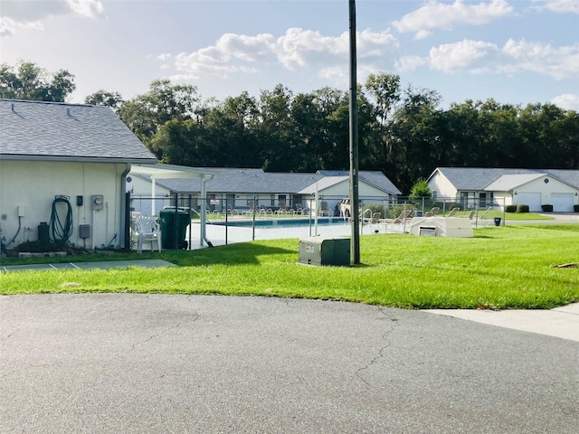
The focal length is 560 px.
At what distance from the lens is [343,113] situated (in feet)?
234

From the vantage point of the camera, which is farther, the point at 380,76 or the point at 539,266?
the point at 380,76

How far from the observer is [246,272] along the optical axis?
35.5 ft

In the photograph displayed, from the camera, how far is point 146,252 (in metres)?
14.5

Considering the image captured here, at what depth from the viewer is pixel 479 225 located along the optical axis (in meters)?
29.1

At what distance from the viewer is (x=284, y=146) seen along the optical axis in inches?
2781

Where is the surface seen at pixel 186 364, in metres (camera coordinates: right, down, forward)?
(-0.93, 1.34, 5.07)

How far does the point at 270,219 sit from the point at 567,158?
187 ft

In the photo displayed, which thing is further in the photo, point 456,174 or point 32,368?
point 456,174

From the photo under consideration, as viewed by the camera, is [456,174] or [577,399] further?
[456,174]

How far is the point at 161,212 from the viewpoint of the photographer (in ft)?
51.2

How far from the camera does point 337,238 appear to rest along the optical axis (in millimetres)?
12641

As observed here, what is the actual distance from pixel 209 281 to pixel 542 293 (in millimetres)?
5514

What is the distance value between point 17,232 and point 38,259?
4.33 ft

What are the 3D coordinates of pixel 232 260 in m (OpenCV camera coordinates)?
(-1.31, 1.00, 12.71)

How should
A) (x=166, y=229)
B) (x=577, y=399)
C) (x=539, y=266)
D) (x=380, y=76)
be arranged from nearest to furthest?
(x=577, y=399) → (x=539, y=266) → (x=166, y=229) → (x=380, y=76)

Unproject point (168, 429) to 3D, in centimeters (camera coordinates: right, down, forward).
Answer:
(-80, 141, 371)

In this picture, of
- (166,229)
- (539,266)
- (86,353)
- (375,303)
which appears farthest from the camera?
(166,229)

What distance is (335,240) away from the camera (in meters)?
12.4

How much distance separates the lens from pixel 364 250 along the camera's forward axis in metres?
15.7

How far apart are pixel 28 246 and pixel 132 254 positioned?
2448 millimetres

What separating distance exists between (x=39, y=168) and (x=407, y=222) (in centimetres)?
1828

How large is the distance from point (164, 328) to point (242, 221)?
2755cm
